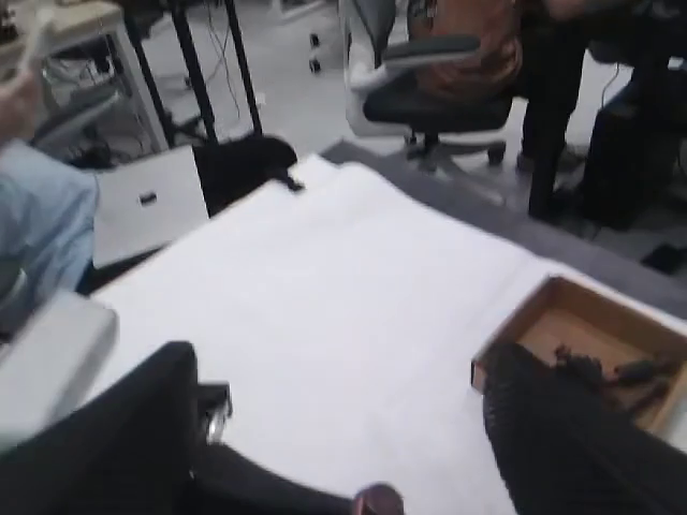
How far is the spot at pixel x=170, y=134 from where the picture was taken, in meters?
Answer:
The spot at pixel x=170, y=134 sits about 2.391 meters away.
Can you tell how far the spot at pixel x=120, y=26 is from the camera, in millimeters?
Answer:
Around 1620 millimeters.
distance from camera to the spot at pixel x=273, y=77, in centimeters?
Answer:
It's 285.4 centimeters away.
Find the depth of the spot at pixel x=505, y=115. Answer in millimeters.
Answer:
Maybe 1579 millimeters.
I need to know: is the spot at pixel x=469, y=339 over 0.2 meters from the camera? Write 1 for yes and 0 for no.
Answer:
1
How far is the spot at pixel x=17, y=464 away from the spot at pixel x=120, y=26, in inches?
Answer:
Just about 70.9 inches.
